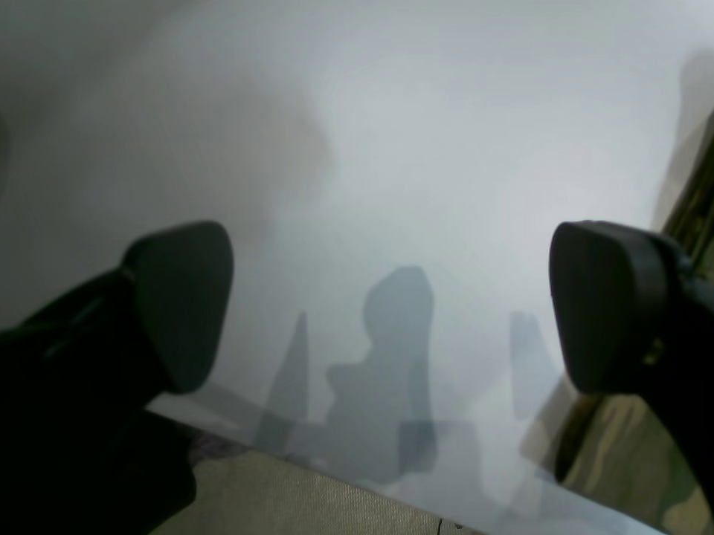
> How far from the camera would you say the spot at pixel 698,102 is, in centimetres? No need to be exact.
17
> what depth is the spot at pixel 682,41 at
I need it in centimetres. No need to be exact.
17
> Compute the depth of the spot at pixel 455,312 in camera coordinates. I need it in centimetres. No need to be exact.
18
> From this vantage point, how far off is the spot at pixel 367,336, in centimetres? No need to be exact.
19
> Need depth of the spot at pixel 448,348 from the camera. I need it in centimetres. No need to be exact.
18
